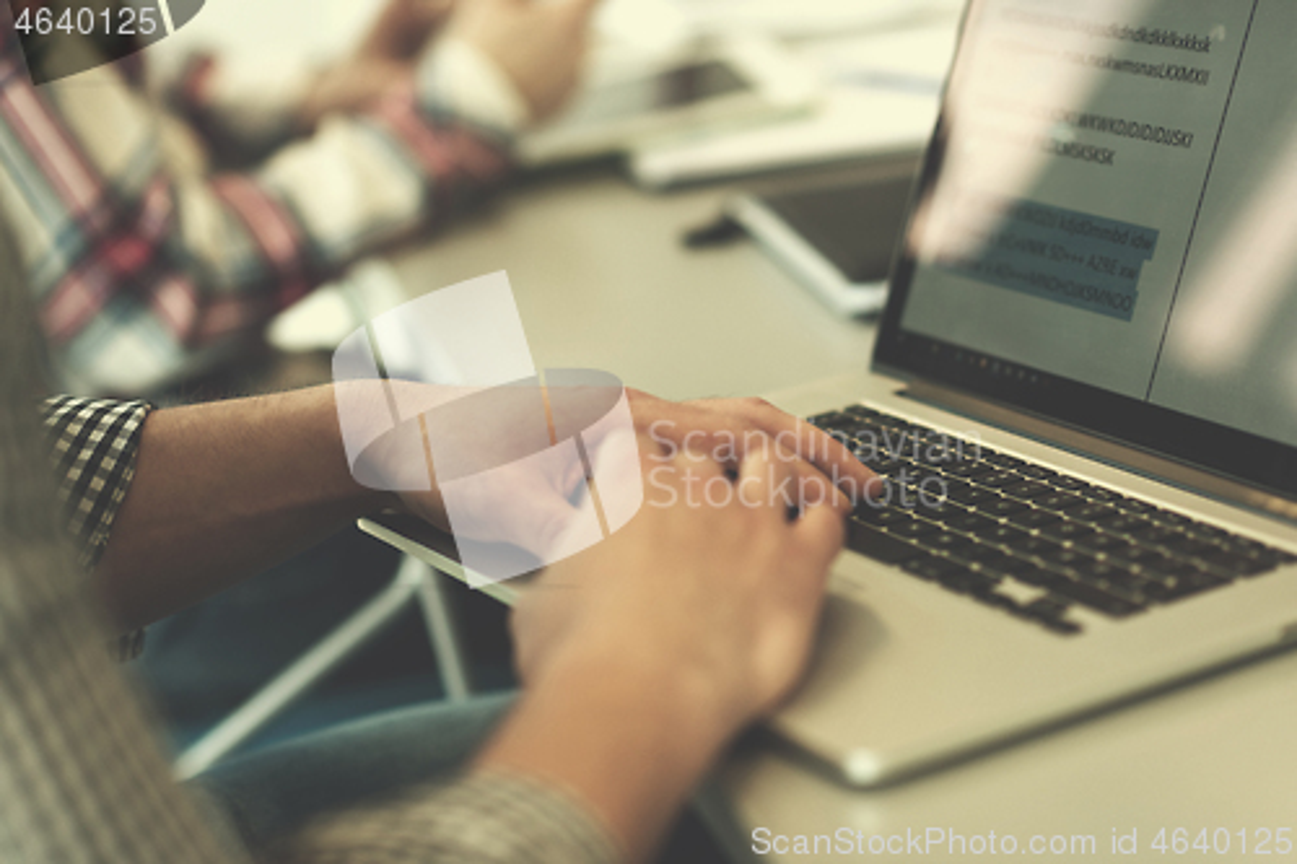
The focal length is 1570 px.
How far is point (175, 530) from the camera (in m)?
0.643
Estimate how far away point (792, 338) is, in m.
0.789
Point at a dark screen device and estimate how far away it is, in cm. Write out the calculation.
Pixel: (833, 234)
Opposite edges: (730, 211), (893, 247)
Size in the image = sqrt((893 - 730)^2 + (247 - 211)^2) = 167 px
Physical size ≈ 9.2 cm
Distance from the camera = focal length * physical size / size in the image = 1570 * 9.2 / 167 = 86.5 cm
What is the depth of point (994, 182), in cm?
67.9
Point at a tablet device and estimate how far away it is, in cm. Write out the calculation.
Pixel: (675, 102)
Opposite edges: (520, 144), (810, 71)
Size in the image = sqrt((810 - 520)^2 + (144 - 71)^2) = 299 px
Physical size ≈ 20.6 cm
Distance from the camera = focal length * physical size / size in the image = 1570 * 20.6 / 299 = 108.2 cm
